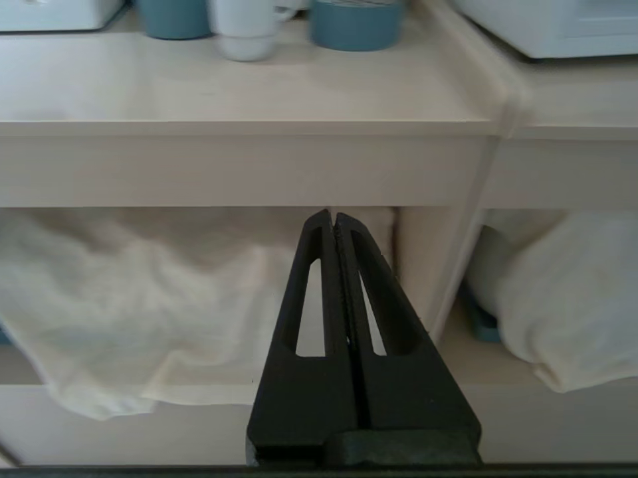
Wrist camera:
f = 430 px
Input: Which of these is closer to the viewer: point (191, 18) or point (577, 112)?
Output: Point (577, 112).
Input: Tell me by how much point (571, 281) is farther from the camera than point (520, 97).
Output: 31.3 centimetres.
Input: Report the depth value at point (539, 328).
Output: 76.3 centimetres.
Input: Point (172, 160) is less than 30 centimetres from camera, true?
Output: No.
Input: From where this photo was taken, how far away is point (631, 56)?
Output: 53.1 centimetres.
